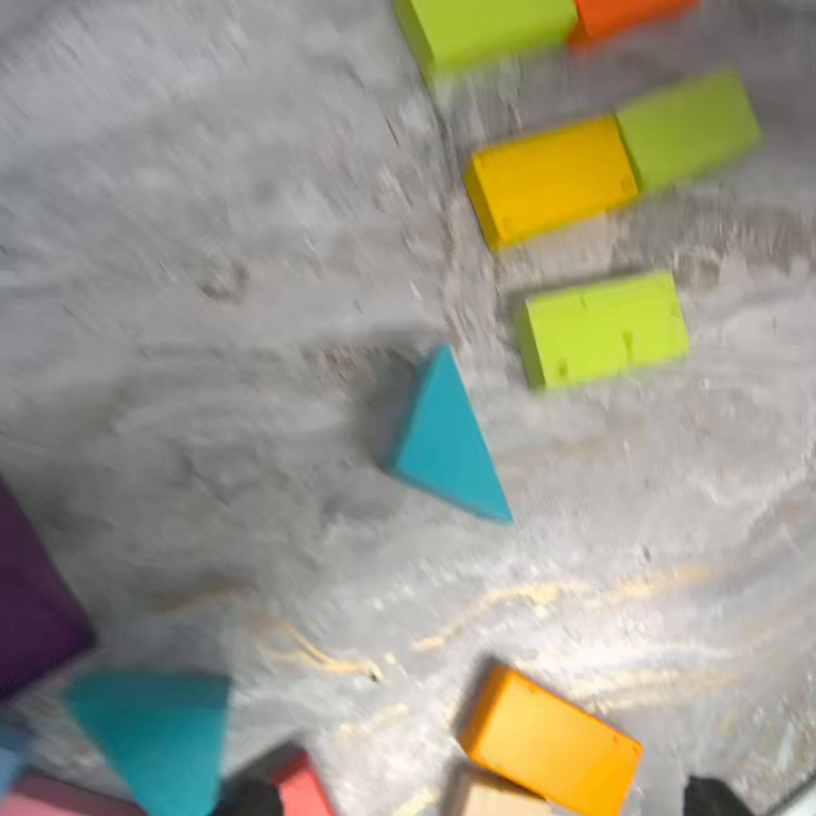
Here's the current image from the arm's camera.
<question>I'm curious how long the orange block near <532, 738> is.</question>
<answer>6 cm</answer>
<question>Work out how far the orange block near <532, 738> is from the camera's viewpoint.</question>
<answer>21 cm</answer>
